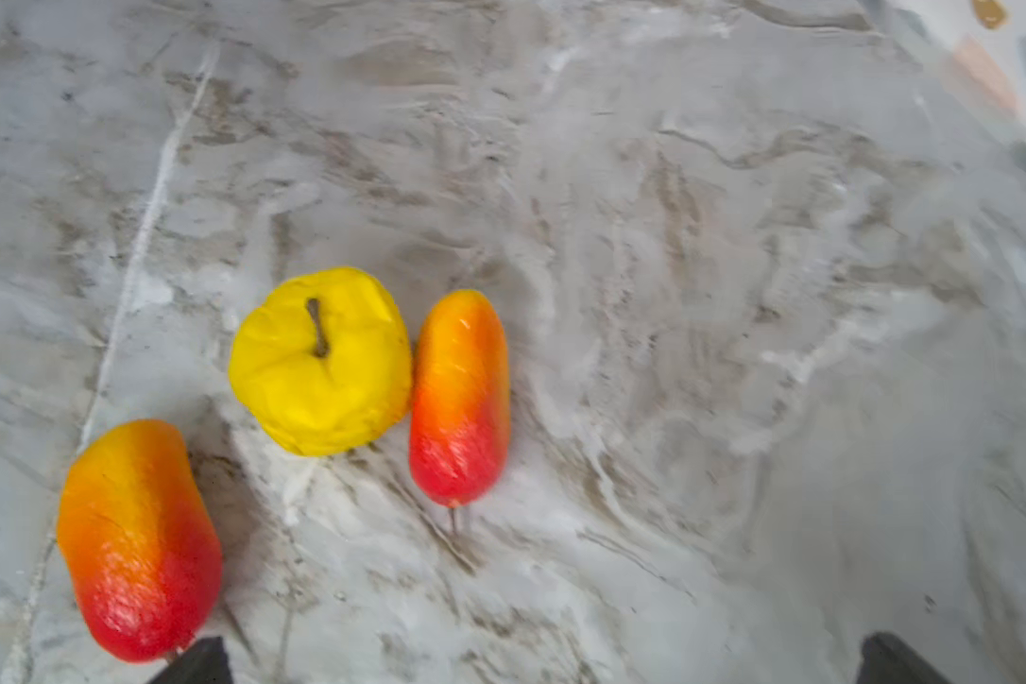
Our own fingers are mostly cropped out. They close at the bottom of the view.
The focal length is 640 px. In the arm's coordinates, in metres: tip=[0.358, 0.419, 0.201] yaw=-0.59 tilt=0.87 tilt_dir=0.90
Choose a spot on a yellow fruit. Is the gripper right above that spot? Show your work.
Yellow fruit: pixel (317, 372)
Spot straight below the gripper: (499, 616)
Gap right in the image ≈ -0.068 m
Gap up in the image ≈ 0.078 m
Image right, in the arm's axes = (cos(yaw), sin(yaw)) = (cos(-0.59), sin(-0.59)) = (0.831, -0.556)
Image up, in the arm's axes = (-sin(yaw), cos(yaw)) = (0.556, 0.831)
Move = gap right · image right + gap up · image up = -0.068 · (0.831, -0.556) + 0.078 · (0.556, 0.831) = (-0.013, 0.103) m
Target = tip + move = (0.358, 0.419) + (-0.013, 0.103) = (0.345, 0.522) m
Length of the move = √((-0.013)² + 0.103²) = 0.104 m
Lined up (within 0.02 m)? 0.104 ≥ 0.02, so no
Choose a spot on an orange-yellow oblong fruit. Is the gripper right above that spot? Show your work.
Orange-yellow oblong fruit: pixel (135, 530)
Spot straight below the gripper: (499, 616)
Gap right in the image ≈ -0.128 m
Gap up in the image ≈ 0.029 m
Image right, in the arm's axes = (cos(yaw), sin(yaw)) = (cos(-0.59), sin(-0.59)) = (0.831, -0.556)
Image up, in the arm's axes = (-sin(yaw), cos(yaw)) = (0.556, 0.831)
Move = gap right · image right + gap up · image up = -0.128 · (0.831, -0.556) + 0.029 · (0.556, 0.831) = (-0.090, 0.095) m
Target = tip + move = (0.358, 0.419) + (-0.090, 0.095) = (0.268, 0.514) m
Length of the move = √((-0.090)² + 0.095²) = 0.131 m
Lined up (within 0.02 m)? 0.131 ≥ 0.02, so no
